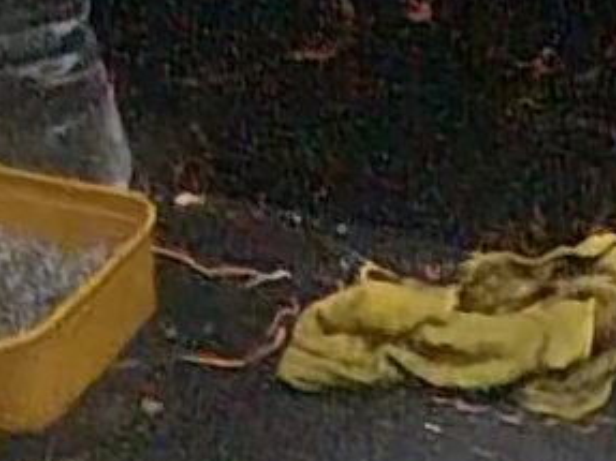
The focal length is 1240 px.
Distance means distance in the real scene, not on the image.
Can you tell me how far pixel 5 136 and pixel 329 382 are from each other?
0.965 feet

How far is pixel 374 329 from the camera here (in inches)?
26.73

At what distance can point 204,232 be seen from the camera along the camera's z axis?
87.4 centimetres

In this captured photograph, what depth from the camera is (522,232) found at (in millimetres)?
759

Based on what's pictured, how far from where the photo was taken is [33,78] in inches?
31.89

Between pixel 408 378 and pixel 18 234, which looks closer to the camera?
pixel 408 378

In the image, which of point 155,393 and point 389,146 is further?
point 389,146

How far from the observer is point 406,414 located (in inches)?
25.65

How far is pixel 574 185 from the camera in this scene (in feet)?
2.360

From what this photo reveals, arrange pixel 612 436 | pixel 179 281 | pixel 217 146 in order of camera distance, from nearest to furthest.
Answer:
pixel 612 436 < pixel 179 281 < pixel 217 146

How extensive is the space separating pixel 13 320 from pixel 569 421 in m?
0.321

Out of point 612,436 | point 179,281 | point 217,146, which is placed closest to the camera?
point 612,436

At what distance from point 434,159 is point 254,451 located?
228 mm

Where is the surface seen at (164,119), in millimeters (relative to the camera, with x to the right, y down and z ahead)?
(-98, -76, 844)

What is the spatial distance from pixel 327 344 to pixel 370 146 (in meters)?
0.163

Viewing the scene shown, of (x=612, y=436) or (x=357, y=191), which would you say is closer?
(x=612, y=436)

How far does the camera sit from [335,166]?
81.8 cm

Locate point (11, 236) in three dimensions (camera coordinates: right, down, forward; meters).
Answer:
(-0.181, 0.004, 0.757)

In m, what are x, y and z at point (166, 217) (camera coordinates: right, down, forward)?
(-0.100, -0.009, 0.879)

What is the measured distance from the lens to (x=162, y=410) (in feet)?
2.260

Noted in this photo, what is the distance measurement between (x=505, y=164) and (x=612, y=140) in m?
0.073

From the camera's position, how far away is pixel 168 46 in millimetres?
824

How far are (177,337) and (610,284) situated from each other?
0.252 metres
